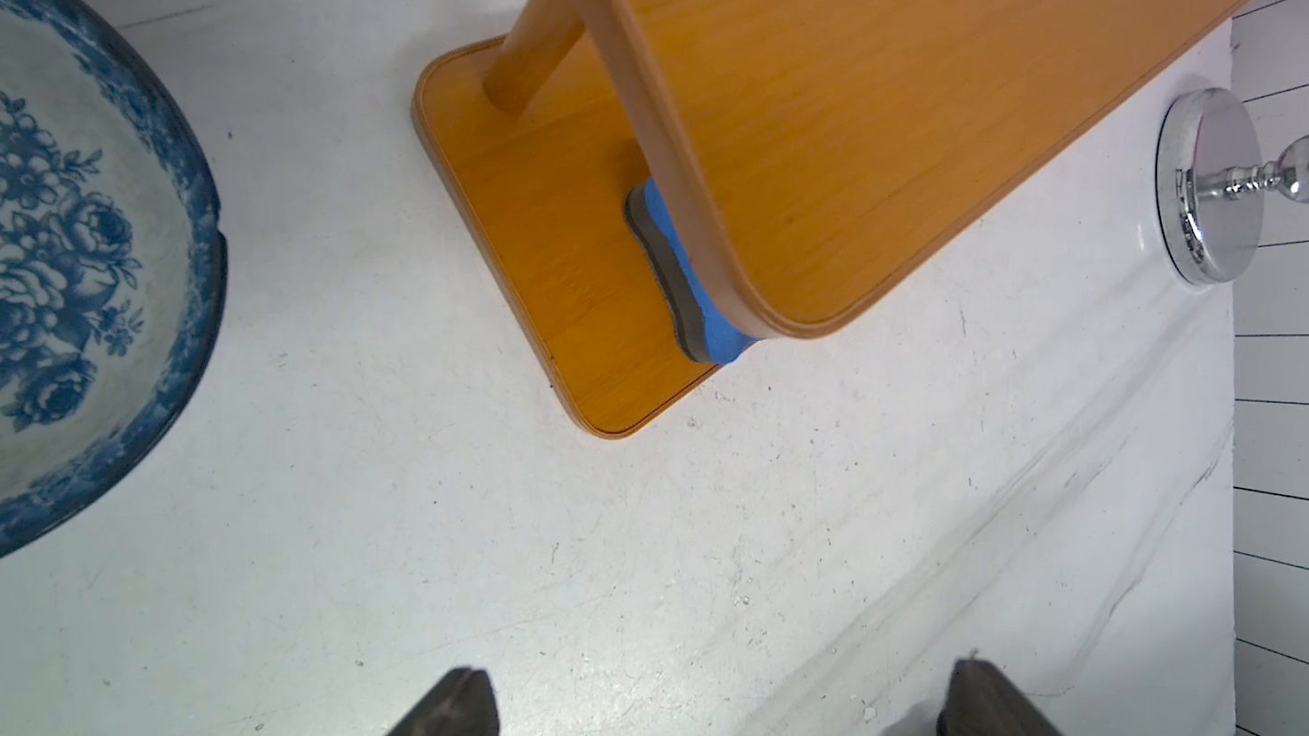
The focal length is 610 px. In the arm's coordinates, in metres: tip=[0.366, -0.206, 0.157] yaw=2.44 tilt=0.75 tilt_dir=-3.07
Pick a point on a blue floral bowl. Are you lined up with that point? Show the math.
Blue floral bowl: at (15, 245)
Spot straight below the gripper: (482, 506)
Offset right in the image ≈ -0.111 m
Offset up in the image ≈ 0.074 m
Image right, in the arm's axes = (cos(yaw), sin(yaw)) = (cos(2.44), sin(2.44)) = (-0.764, 0.645)
Image up, in the arm's axes = (-sin(yaw), cos(yaw)) = (-0.645, -0.764)
Move = offset right × image right + offset up × image up = -0.111 × (-0.764, 0.645) + 0.074 × (-0.645, -0.764) = (0.037, -0.128) m
Target = tip + move = (0.366, -0.206) + (0.037, -0.128) = (0.403, -0.334) m
Length of the move = √(0.037² + (-0.128)²) = 0.133 m
Lined up (within 0.02 m)? 0.133 ≥ 0.02, so no
